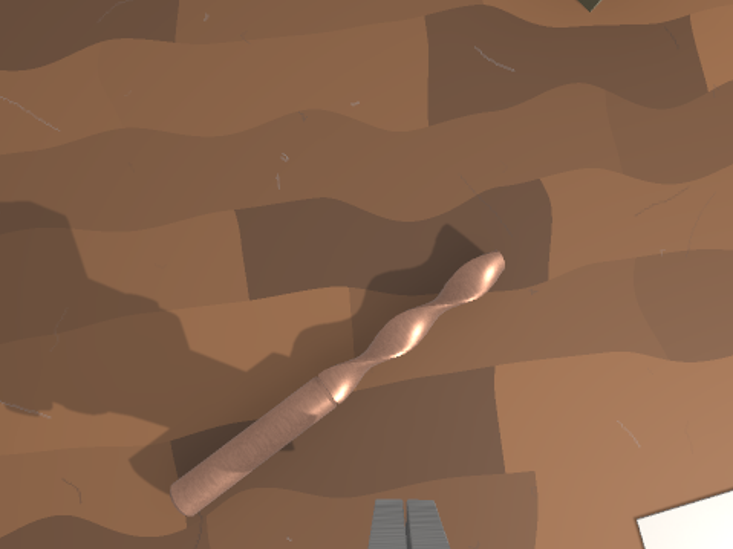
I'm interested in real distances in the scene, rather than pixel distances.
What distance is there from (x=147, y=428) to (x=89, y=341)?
30 mm

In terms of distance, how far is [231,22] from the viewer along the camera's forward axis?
0.173 m

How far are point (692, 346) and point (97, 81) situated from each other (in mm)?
195

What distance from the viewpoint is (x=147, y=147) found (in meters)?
0.169

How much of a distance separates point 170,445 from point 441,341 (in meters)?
0.084

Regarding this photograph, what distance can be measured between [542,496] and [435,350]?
5.3 centimetres

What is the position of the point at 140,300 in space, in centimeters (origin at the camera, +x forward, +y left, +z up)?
(16.7, 6.6, -0.8)

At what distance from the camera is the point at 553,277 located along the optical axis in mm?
172

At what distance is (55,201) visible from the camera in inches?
6.59

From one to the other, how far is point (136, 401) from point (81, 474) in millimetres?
25

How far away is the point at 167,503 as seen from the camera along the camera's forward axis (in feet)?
0.538

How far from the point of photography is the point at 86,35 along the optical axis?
0.560 feet

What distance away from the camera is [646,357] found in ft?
0.563

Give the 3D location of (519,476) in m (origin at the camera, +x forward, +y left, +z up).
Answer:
(0.168, -0.045, -0.059)

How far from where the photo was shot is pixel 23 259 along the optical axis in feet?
0.545

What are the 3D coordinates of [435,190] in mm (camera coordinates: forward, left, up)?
(172, -21, 25)

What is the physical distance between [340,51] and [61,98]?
8.4 cm

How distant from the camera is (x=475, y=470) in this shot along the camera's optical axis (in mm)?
168
